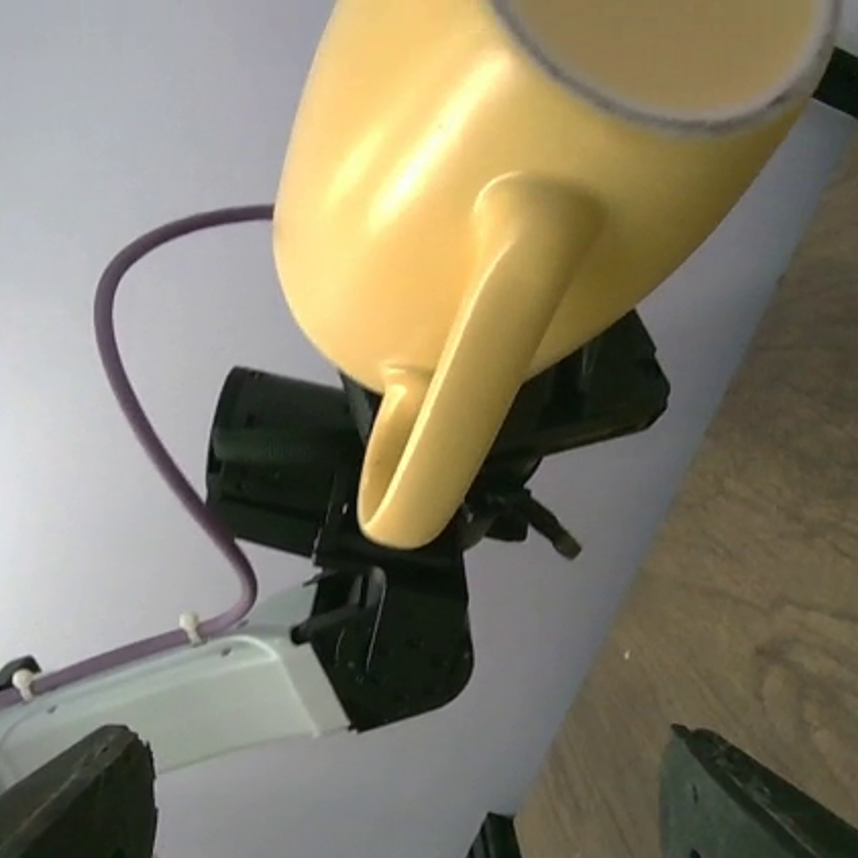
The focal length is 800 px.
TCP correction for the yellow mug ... Right 0.5 inches, then up 2.6 inches
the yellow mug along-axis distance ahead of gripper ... 1.7 inches
